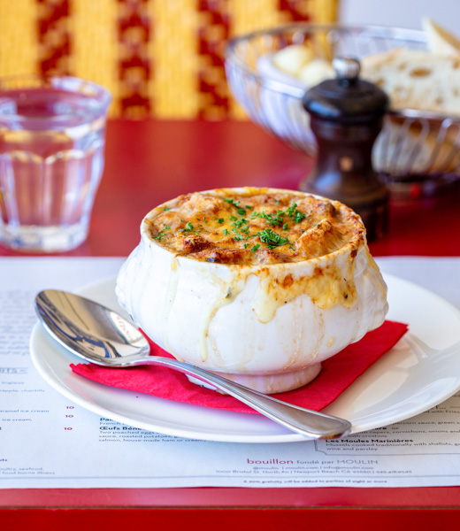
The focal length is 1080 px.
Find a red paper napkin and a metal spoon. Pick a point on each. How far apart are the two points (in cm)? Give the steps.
Red paper napkin: pixel (210, 398), depth ≈ 48.3 cm
Metal spoon: pixel (134, 350), depth ≈ 52.9 cm
Offset in the image plane ≈ 4.2 cm
Depth offset = 52.9 - 48.3 = 4.6 cm
Distance = √(offset in the image plane² + depth offset²) = √(4.2² + 4.6²) = 6.2 cm
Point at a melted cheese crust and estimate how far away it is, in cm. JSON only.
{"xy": [253, 227], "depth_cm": 50.3}
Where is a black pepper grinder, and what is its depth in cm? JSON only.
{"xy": [348, 144], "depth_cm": 70.4}
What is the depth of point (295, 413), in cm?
46.0
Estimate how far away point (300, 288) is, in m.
0.466
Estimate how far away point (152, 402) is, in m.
0.487
